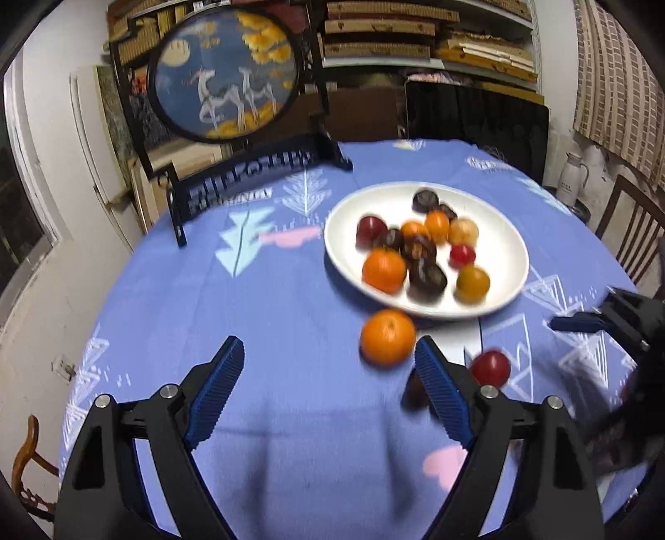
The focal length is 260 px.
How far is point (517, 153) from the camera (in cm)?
104.1
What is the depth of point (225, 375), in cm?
9.1
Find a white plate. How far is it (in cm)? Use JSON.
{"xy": [502, 254], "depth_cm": 27.3}
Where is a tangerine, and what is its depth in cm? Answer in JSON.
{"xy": [437, 222], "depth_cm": 29.0}
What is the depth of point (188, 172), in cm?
109.7
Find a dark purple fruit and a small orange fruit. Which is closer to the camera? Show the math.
Dark purple fruit: at (426, 201), depth ≈ 34.6 cm
Small orange fruit: at (389, 332), depth ≈ 19.1 cm
Depths: 19.1 < 34.6
Closer to the camera: small orange fruit
